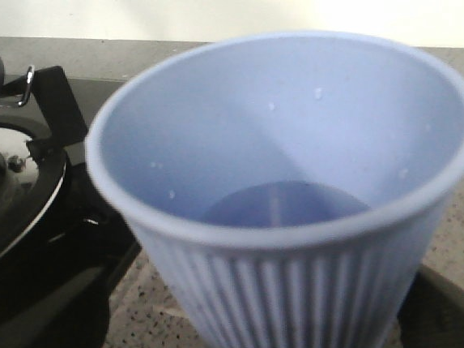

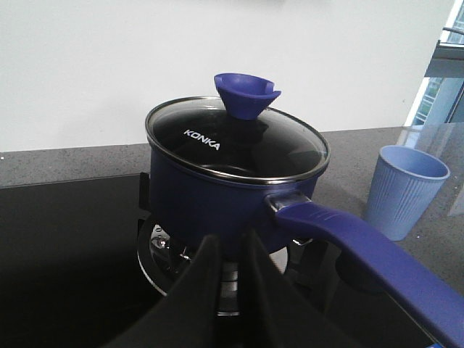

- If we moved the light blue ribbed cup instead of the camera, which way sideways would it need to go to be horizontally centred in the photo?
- left
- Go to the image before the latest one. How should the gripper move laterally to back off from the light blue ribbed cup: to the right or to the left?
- left
